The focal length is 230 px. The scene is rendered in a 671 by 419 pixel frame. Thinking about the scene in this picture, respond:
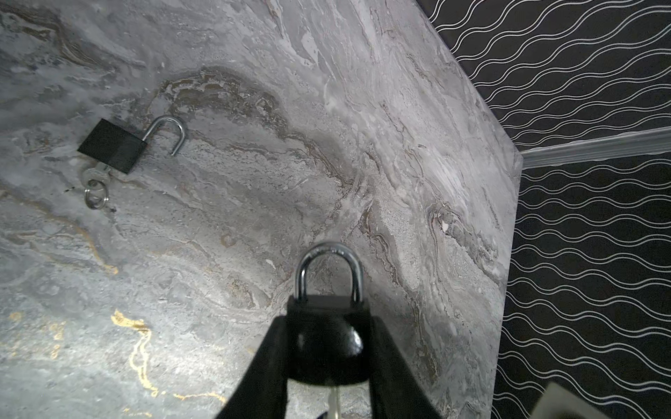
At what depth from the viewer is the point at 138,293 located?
19.1cm

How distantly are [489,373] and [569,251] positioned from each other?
1.057 feet

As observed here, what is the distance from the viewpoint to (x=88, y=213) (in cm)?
17.7

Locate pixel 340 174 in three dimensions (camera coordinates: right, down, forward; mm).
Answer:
(13, -27, 307)

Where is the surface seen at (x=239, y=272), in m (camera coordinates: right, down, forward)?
(-0.090, 0.071, 0.234)

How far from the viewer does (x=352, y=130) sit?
0.321 metres

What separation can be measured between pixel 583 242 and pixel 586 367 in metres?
0.239

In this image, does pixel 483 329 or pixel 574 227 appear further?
pixel 574 227

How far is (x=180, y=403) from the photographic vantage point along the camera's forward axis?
0.204m

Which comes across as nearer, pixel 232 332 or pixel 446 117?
pixel 232 332

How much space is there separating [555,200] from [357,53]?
0.645 meters

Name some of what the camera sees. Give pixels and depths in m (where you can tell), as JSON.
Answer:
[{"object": "black padlock", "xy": [327, 348], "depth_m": 0.076}, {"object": "silver key", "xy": [334, 401]}]

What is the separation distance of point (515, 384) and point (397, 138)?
0.584 metres

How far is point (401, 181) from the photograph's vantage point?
372mm

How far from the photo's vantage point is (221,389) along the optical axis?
22.1 cm

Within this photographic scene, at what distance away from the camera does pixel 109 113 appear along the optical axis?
0.185 m

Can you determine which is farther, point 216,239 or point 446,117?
point 446,117

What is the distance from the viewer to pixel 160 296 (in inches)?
7.83
